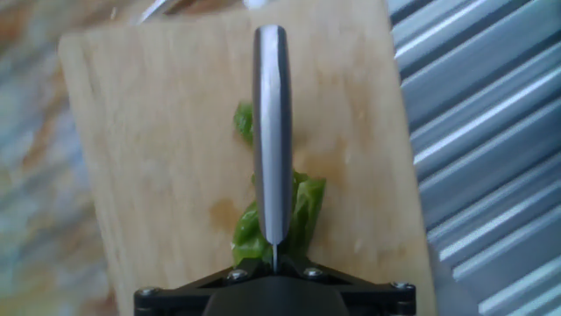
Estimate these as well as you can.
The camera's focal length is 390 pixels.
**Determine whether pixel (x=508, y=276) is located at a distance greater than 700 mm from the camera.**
no

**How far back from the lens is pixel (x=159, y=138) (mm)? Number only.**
282

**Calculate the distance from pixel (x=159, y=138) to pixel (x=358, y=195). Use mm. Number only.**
150

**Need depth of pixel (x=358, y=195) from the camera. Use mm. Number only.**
291

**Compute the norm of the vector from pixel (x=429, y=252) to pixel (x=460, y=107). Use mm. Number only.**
114

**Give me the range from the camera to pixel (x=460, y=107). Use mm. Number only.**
304

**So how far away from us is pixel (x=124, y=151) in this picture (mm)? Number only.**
283

